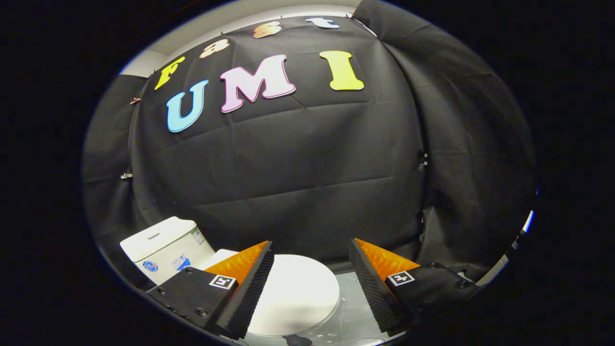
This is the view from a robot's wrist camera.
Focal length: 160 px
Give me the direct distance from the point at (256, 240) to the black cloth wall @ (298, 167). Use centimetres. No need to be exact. 44
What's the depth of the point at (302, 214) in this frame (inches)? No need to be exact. 26
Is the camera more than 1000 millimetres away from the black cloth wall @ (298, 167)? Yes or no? No
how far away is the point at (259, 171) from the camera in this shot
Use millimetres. 623
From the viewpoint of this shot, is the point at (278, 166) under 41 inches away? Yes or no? Yes
